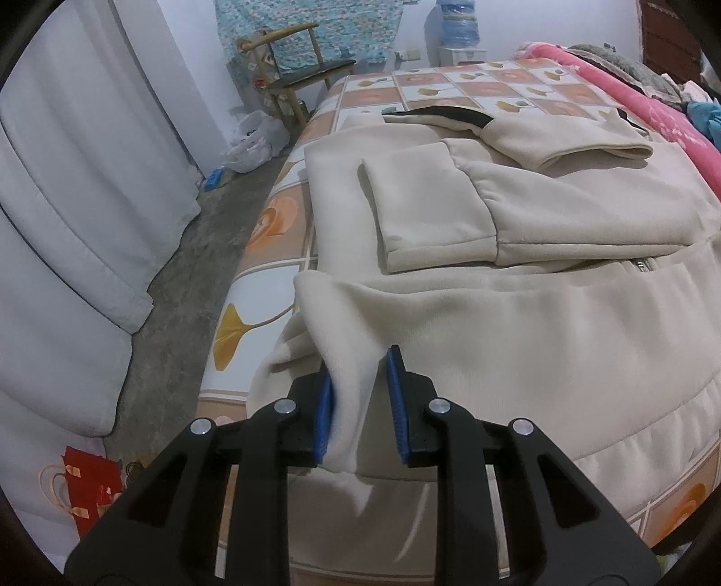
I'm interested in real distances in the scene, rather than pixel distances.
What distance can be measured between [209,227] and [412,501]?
4.493ft

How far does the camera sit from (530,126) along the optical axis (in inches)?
6.83

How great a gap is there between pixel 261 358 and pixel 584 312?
0.182 metres

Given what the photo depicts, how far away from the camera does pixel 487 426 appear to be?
2.78 inches

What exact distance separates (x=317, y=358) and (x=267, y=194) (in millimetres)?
1236

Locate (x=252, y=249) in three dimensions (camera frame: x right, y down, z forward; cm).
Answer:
(-8.8, -3.2, 21.1)

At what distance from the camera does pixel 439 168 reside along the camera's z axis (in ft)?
0.575

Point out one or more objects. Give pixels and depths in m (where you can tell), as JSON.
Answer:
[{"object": "white curtain", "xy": [76, 189]}, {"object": "blue water bottle", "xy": [459, 22]}, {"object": "cream fleece jacket", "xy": [517, 211], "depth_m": 0.139}, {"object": "wooden chair", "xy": [299, 72], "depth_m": 1.180}, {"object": "sheet", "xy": [450, 85], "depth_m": 0.361}, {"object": "grey floor", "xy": [194, 252], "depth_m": 1.089}]

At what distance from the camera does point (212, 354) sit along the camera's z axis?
0.164 metres

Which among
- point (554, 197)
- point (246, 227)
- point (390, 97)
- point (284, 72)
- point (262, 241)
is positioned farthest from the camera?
point (284, 72)

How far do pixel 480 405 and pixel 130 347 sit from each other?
1262mm

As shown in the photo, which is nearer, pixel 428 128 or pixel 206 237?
pixel 428 128

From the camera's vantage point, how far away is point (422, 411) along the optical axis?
0.254 feet

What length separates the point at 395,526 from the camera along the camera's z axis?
0.086 metres

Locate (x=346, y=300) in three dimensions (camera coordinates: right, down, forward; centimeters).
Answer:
(-0.7, 0.6, 12.6)

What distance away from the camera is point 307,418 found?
0.253 feet

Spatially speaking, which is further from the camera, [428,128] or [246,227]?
[246,227]

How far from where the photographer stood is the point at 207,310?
868mm
